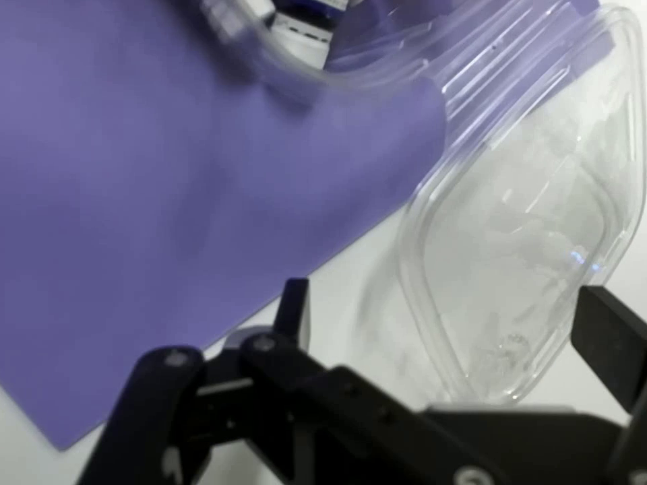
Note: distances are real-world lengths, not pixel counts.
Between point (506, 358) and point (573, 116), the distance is 0.14 m.
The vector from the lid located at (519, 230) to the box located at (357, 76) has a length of 0.12 m.
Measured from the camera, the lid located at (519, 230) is 0.25 m away.
